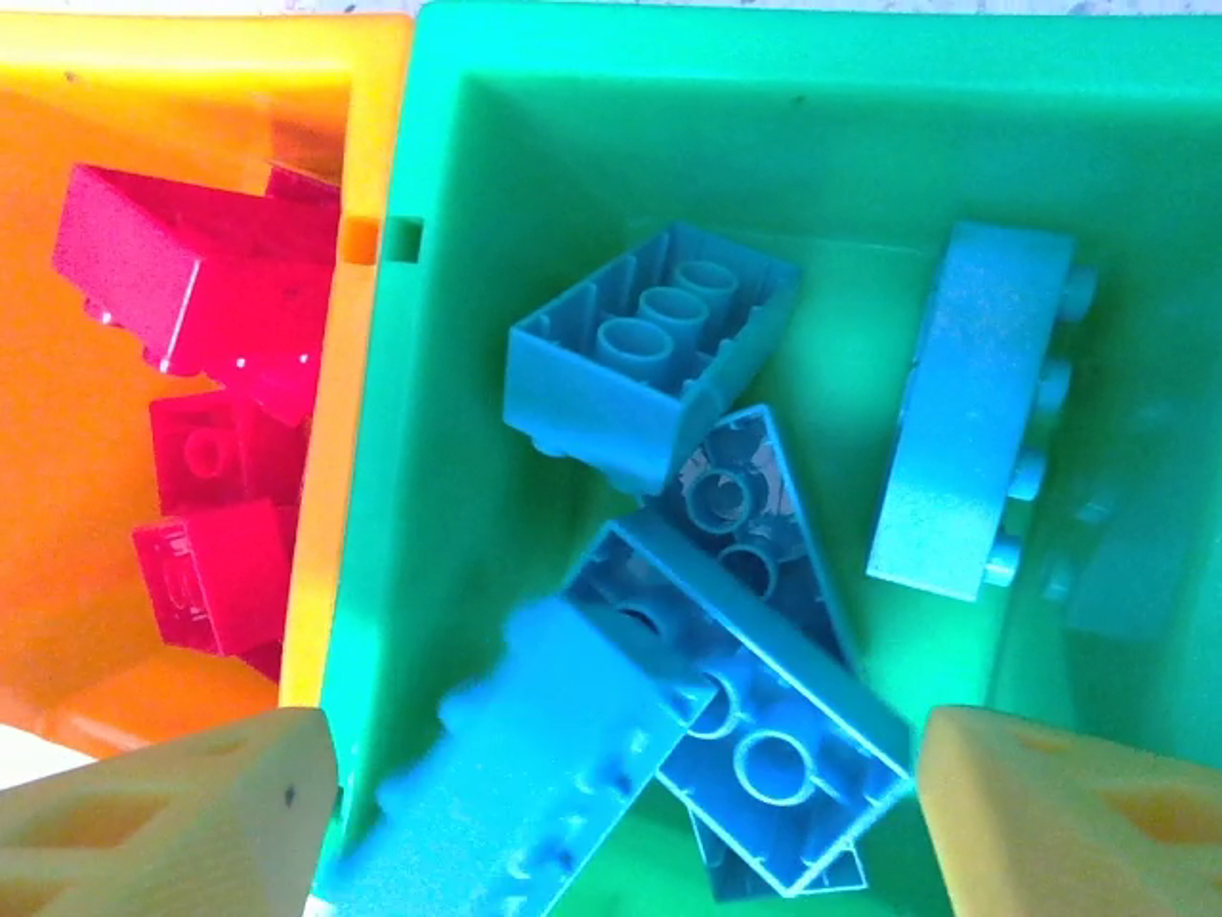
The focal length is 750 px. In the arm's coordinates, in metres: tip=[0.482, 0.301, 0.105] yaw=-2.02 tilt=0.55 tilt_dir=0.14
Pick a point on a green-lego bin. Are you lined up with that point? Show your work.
Green-lego bin: pixel (829, 142)
Going straight down, the gripper lands at: (651, 714)
Offset right in the picture: about 0.024 m
Offset up in the picture: about 0.081 m
Picture right, in the arm's axes = (cos(yaw), sin(yaw)) = (cos(-2.02), sin(-2.02)) = (-0.434, -0.901)
Picture up, in the arm's axes = (-sin(yaw), cos(yaw)) = (0.901, -0.434)
Move = offset right * picture right + offset up * picture up = 0.024 * (-0.434, -0.901) + 0.081 * (0.901, -0.434) = (0.063, -0.057) m
Goal = tip + move = (0.482, 0.301) + (0.063, -0.057) = (0.545, 0.244) m
Distance to move = sqrt(0.063^2 + (-0.057)^2) = 0.085 m
Lined up (within 0.02 m)? 0.085 >= 0.02, so no
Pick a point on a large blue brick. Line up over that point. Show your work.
Large blue brick: pixel (554, 744)
Going straight down, the gripper lands at: (651, 714)
Offset right in the picture: about -0.014 m
Offset up in the picture: about -0.006 m
Picture right, in the arm's axes = (cos(yaw), sin(yaw)) = (cos(-2.02), sin(-2.02)) = (-0.434, -0.901)
Picture up, in the arm's axes = (-sin(yaw), cos(yaw)) = (0.901, -0.434)
Move = offset right * picture right + offset up * picture up = -0.014 * (-0.434, -0.901) + (-0.006) * (0.901, -0.434) = (0.001, 0.015) m
Goal = tip + move = (0.482, 0.301) + (0.001, 0.015) = (0.483, 0.316) m
Distance to move = sqrt(0.001^2 + 0.015^2) = 0.015 m
Already lined up (within 0.02 m)? 0.015 < 0.02, so yes
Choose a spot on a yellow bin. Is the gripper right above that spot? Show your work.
Yellow bin: pixel (188, 100)
Going straight down, the gripper lands at: (651, 714)
Offset right in the picture: about -0.090 m
Offset up in the picture: about 0.103 m
Picture right, in the arm's axes = (cos(yaw), sin(yaw)) = (cos(-2.02), sin(-2.02)) = (-0.434, -0.901)
Picture up, in the arm's axes = (-sin(yaw), cos(yaw)) = (0.901, -0.434)
Move = offset right * picture right + offset up * picture up = -0.090 * (-0.434, -0.901) + 0.103 * (0.901, -0.434) = (0.132, 0.036) m
Goal = tip + move = (0.482, 0.301) + (0.132, 0.036) = (0.614, 0.337) m
Distance to move = sqrt(0.132^2 + 0.036^2) = 0.137 m
Lined up (within 0.02 m)? 0.137 >= 0.02, so no
